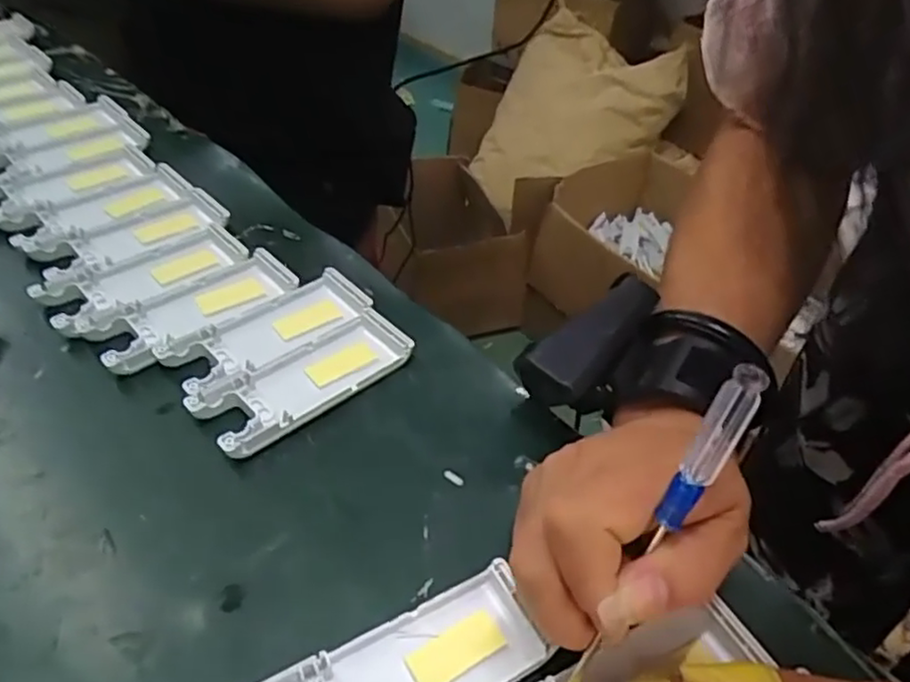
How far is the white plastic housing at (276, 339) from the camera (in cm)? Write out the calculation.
Endpoints: (165, 366), (351, 283)
Physical span ~ 10.5 cm
Apparent span = sqrt((351 - 165)**2 + (366 - 283)**2) = 204 px
Focal length ~ 670 px
Depth = focal length * physical span / apparent span = 670 * 10.5 / 204 = 34.5 cm
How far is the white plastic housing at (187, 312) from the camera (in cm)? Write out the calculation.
Endpoints: (101, 361), (282, 264)
Physical span ~ 10.8 cm
Apparent span = sqrt((282 - 101)**2 + (361 - 264)**2) = 205 px
Depth = focal length * physical span / apparent span = 670 * 10.8 / 205 = 35.3 cm
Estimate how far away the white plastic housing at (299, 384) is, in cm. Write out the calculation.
Endpoints: (217, 438), (413, 345)
Physical span ~ 10.5 cm
Apparent span = sqrt((413 - 217)**2 + (438 - 345)**2) = 217 px
Depth = focal length * physical span / apparent span = 670 * 10.5 / 217 = 32.4 cm
